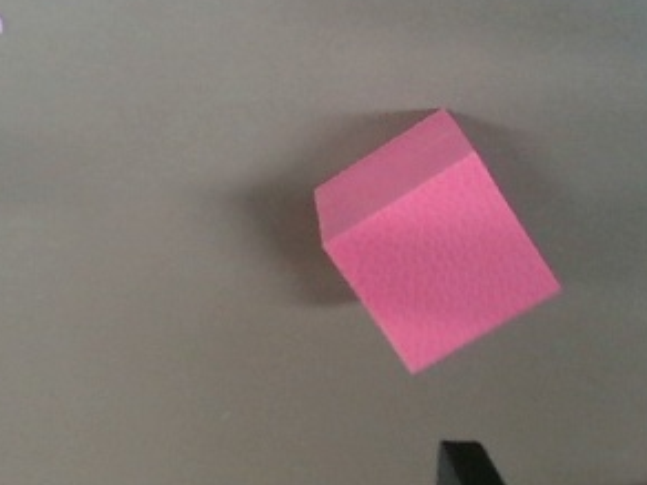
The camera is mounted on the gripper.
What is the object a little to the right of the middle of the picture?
It is a pink cube-shaped block.
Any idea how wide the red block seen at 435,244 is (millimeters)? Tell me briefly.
Around 59 mm across.
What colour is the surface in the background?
The surface is grey.
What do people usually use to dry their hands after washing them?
A towel
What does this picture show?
A pink cube-shaped block sits on a plain grey surface, with a dark gripper tip just visible at the bottom edge.
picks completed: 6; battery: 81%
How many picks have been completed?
6 picks have been completed.
